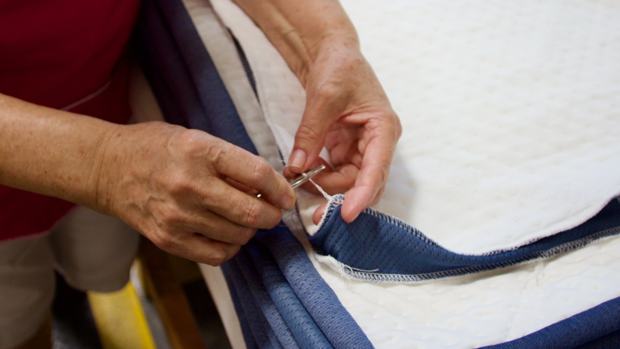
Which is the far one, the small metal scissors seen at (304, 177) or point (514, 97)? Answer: Point (514, 97).
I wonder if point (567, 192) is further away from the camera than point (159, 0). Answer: No.
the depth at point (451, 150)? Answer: 38.4 centimeters.
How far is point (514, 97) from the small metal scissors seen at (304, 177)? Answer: 21.2 centimeters.
